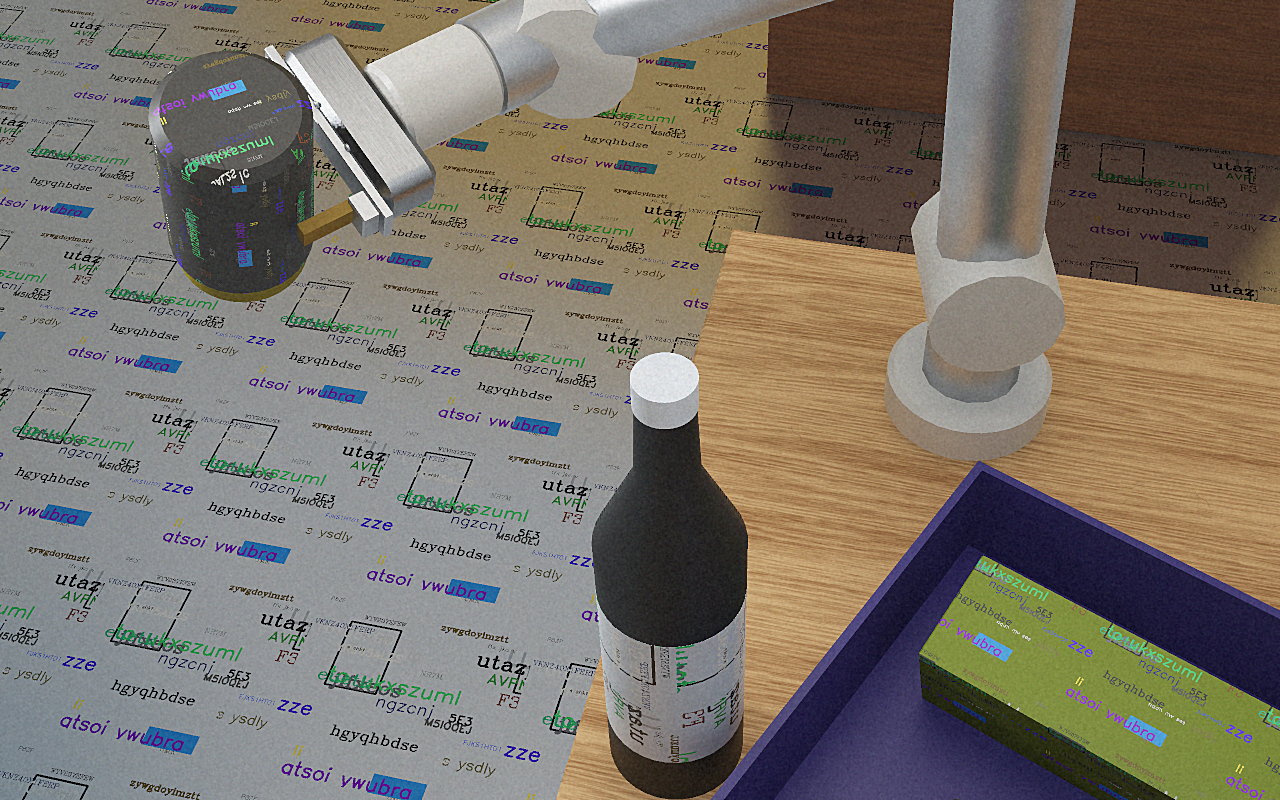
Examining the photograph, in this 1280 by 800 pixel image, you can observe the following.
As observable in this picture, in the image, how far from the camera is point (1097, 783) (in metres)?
0.87

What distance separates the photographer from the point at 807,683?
86.0 cm

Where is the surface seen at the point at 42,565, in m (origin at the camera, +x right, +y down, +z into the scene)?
(-0.761, 0.211, 2.067)

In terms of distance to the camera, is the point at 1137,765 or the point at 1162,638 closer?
the point at 1137,765

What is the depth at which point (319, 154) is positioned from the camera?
102.83 inches

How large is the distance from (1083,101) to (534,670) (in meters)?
1.29

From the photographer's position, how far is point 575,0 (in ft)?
3.19

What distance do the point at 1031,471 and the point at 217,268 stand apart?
20.64 inches

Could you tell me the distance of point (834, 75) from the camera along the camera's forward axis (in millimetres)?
2617

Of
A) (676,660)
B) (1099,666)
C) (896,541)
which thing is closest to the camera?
(676,660)

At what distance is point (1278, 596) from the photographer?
977 millimetres

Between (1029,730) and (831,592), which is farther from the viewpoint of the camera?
(831,592)

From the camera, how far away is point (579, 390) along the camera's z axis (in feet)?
7.36

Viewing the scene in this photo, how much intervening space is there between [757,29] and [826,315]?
1752mm

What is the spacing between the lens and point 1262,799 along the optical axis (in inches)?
31.87

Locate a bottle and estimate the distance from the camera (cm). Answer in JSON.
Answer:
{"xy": [671, 598], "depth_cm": 76.1}

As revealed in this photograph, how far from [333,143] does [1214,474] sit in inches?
23.23

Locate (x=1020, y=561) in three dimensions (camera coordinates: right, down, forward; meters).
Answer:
(0.231, 0.098, 0.985)
